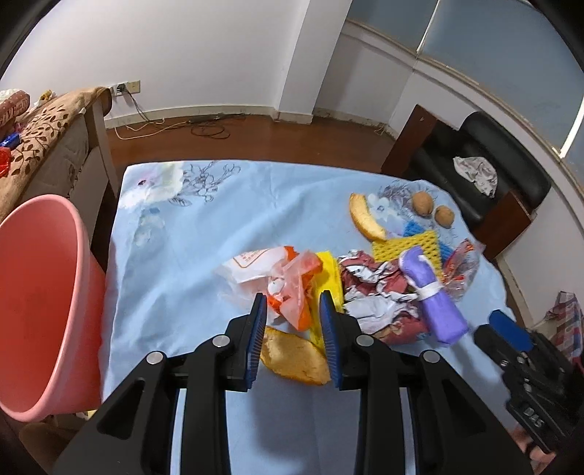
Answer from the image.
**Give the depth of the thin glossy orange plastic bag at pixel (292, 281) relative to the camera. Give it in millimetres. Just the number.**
135

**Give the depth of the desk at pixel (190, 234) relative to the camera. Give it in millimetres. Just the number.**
191

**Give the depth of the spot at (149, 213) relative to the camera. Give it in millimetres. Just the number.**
183

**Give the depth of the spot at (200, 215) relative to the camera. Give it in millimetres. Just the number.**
206

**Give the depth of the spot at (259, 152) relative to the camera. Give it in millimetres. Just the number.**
1204

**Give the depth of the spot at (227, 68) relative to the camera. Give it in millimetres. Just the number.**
1127

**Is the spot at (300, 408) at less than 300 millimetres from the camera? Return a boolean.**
true

